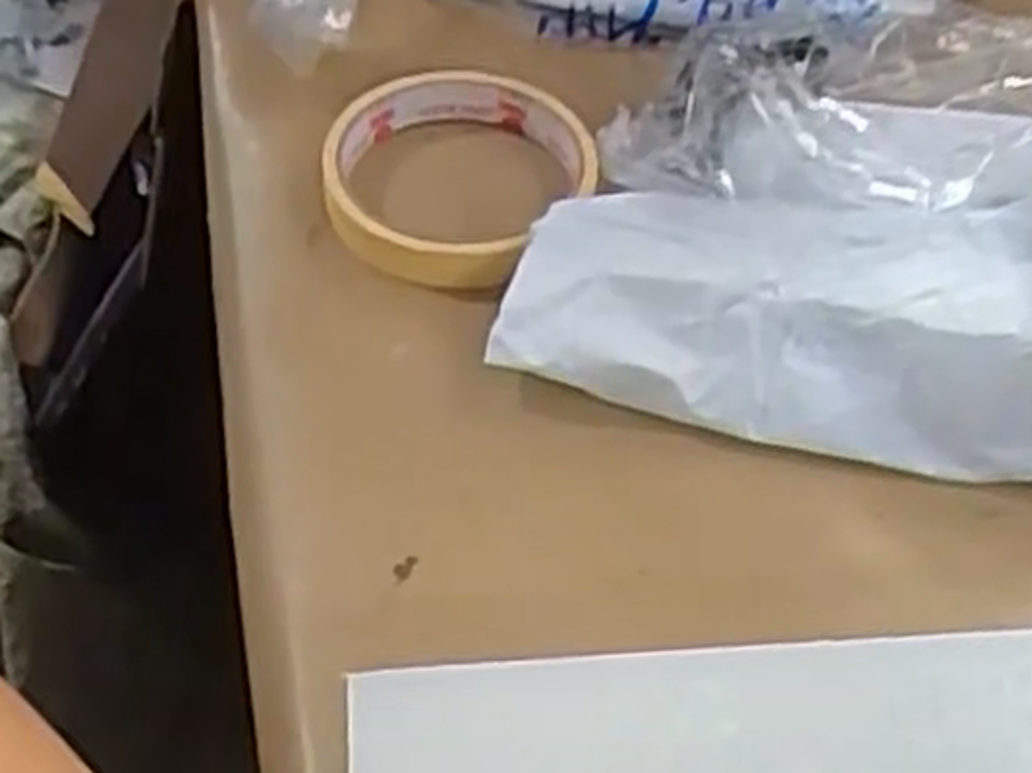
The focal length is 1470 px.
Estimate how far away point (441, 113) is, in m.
0.451
